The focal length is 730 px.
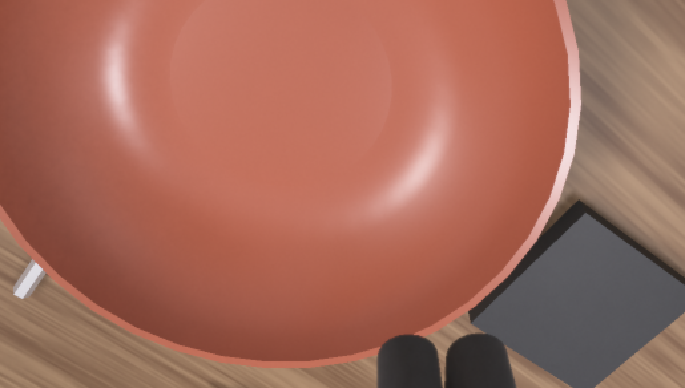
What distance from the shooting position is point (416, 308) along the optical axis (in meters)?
0.253

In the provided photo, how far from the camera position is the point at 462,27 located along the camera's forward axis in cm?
22.6

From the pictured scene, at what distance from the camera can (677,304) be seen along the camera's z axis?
0.908ft

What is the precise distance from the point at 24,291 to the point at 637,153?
0.237m

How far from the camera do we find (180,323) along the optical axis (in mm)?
258

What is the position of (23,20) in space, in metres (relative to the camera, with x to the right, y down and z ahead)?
(-0.094, -0.051, 0.218)

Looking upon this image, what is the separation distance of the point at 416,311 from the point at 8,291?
164 mm

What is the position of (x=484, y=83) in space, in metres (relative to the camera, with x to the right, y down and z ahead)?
(0.046, -0.036, 0.232)

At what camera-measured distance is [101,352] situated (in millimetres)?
309

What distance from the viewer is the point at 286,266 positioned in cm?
26.9

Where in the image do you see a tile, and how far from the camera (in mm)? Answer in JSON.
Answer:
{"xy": [584, 299], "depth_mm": 277}

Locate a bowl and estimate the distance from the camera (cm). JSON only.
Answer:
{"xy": [265, 101], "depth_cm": 24.8}

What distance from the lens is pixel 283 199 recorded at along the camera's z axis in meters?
0.266

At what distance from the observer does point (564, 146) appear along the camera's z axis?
21.3 cm
